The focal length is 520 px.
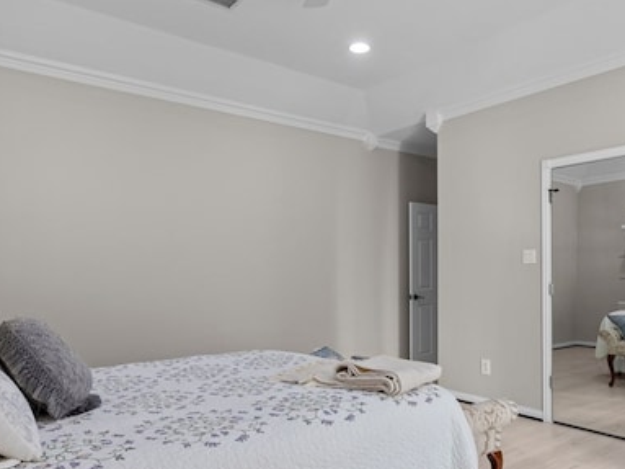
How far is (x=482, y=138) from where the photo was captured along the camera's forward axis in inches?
173

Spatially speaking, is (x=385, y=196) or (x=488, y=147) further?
(x=385, y=196)

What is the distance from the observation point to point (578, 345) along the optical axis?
367 centimetres

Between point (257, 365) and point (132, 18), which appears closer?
point (257, 365)

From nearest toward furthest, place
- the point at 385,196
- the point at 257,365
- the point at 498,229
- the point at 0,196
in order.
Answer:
the point at 257,365
the point at 0,196
the point at 498,229
the point at 385,196

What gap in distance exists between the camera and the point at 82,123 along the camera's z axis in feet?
12.6

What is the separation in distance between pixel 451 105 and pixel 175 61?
7.44 ft

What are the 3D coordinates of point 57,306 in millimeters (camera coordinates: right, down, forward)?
(-1717, 495, 3661)

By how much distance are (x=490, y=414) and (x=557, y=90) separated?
2663 mm

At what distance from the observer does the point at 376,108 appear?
5.06 meters

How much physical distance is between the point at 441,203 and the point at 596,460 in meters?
2.42

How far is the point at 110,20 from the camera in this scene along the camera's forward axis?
3712 millimetres

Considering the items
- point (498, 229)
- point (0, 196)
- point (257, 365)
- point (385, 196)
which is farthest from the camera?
point (385, 196)

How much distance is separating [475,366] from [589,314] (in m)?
1.08

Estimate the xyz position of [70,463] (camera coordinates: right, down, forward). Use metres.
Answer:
(-0.61, 0.58, 1.34)

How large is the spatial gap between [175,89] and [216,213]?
1000 millimetres

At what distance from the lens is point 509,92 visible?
413 cm

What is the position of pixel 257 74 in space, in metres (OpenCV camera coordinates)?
(-0.44, -1.30, 4.42)

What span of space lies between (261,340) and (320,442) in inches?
119

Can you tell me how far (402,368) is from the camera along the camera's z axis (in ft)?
6.99

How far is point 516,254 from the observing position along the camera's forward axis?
4087mm

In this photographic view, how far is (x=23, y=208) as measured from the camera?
3590 mm

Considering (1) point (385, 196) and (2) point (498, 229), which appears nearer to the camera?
(2) point (498, 229)
